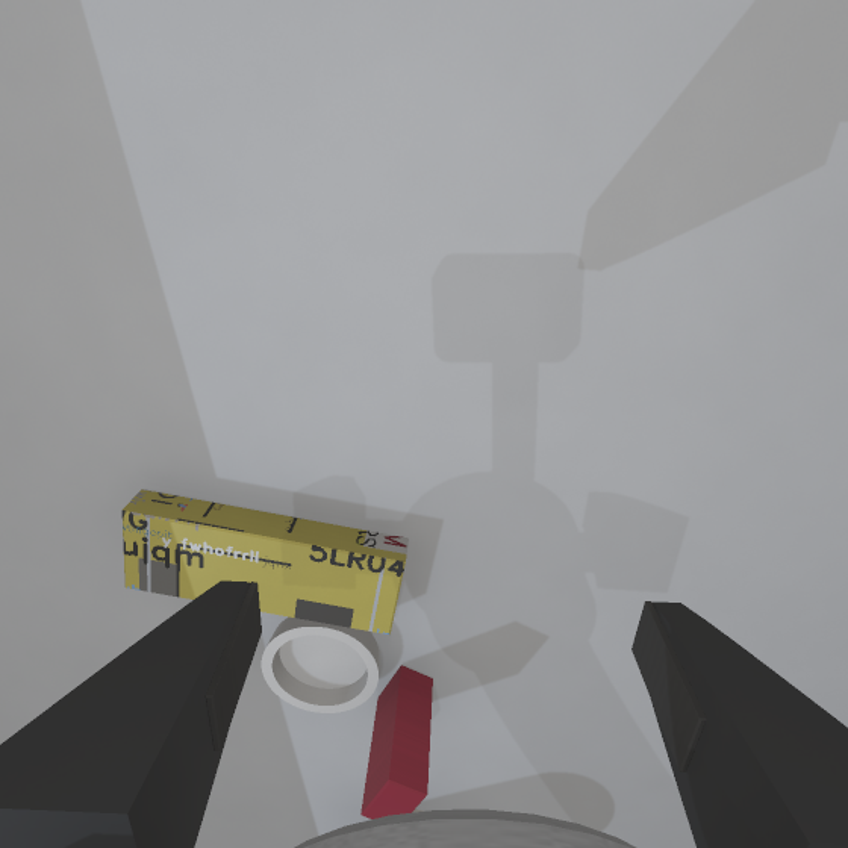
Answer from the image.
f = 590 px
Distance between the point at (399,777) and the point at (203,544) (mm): 117
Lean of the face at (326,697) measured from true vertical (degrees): 7
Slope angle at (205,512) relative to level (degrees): 90
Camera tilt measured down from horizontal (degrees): 65
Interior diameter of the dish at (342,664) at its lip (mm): 43
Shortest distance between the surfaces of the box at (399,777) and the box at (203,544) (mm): 33
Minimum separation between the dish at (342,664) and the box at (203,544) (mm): 7
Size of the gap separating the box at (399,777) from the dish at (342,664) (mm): 8
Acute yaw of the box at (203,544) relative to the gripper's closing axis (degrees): 7
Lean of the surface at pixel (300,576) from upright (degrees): 90
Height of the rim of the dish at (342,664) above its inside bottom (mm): 9
